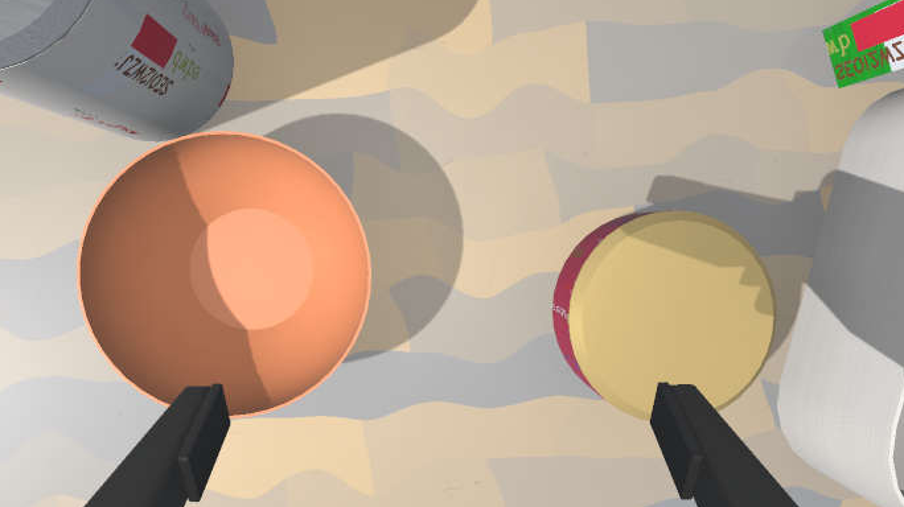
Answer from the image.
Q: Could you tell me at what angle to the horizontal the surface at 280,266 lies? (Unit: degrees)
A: 0
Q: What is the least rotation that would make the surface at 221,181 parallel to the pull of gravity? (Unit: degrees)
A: 46
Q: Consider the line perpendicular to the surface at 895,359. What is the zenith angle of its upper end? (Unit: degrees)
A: 90
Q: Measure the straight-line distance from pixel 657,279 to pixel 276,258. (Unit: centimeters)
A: 15
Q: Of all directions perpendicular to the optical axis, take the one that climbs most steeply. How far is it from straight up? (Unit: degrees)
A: 85
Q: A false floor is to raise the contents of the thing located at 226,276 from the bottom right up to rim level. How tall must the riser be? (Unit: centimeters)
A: 4
